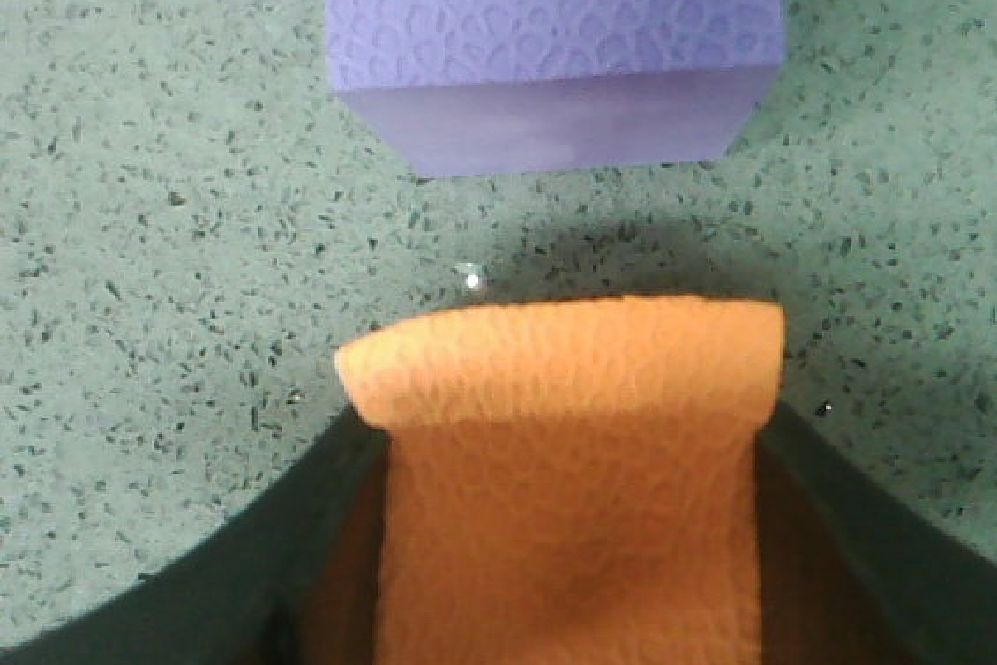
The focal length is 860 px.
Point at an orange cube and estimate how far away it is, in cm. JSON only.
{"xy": [565, 547], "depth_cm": 10.3}
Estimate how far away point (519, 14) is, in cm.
11.4
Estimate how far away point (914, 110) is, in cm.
16.9
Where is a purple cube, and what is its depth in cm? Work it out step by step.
Location: (551, 9)
Edges: (327, 26), (782, 26)
Apparent span = 782 - 327 = 455 px
True span ~ 6.0 cm
Depth = focal length * true span / apparent span = 860 * 6.0 / 455 = 11.3 cm
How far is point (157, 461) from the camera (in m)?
0.170
